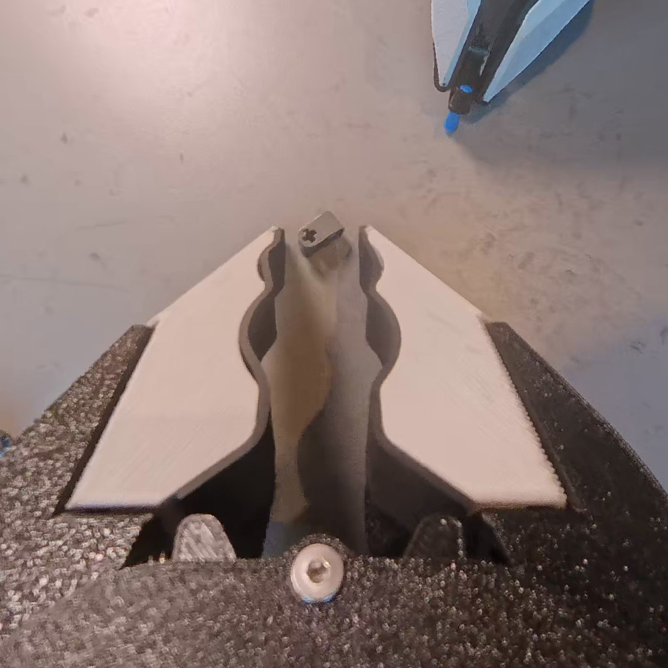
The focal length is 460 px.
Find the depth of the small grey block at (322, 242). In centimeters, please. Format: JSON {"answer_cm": 14.9}
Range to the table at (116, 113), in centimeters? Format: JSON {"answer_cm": 15.8}
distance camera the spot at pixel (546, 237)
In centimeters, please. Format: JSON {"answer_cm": 15.2}
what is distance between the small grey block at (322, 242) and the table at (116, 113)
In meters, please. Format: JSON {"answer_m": 0.091}
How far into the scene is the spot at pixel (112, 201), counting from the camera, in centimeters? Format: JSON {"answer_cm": 15.5}
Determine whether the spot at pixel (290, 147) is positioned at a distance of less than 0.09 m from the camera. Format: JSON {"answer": false}
